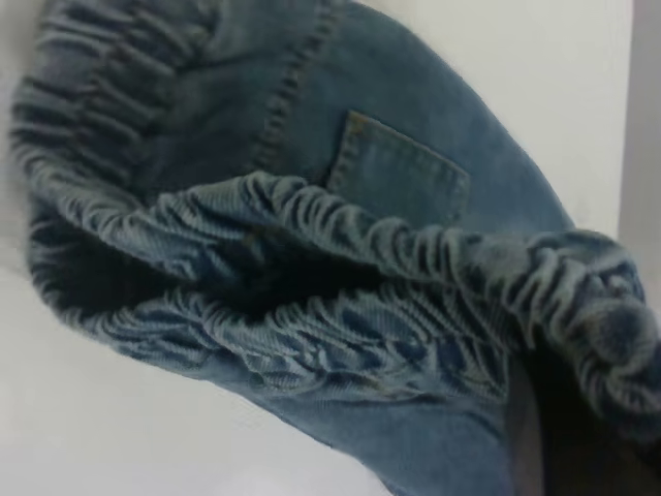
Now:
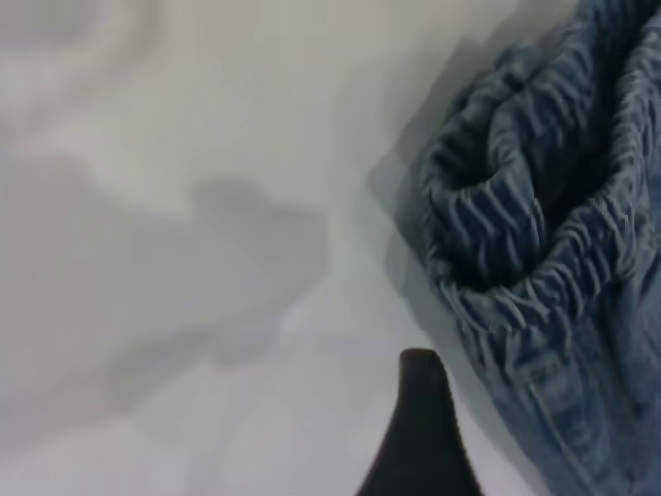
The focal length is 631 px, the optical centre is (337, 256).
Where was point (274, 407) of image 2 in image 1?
out of view
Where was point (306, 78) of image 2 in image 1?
out of view
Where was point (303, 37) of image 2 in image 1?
out of view
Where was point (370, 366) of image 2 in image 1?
out of view
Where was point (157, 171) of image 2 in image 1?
out of view
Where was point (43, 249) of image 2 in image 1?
out of view
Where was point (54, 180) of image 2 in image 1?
out of view
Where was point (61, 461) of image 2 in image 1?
out of view
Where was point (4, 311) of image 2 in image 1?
out of view
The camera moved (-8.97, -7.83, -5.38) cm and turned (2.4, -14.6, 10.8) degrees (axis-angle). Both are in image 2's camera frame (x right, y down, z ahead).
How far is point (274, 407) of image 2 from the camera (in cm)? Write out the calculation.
Match in image 1: out of view, so can't triangulate
Depth by eye ≈ 21.7 cm
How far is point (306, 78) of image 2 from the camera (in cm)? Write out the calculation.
Match in image 1: out of view, so can't triangulate
Depth by eye ≈ 20.2 cm
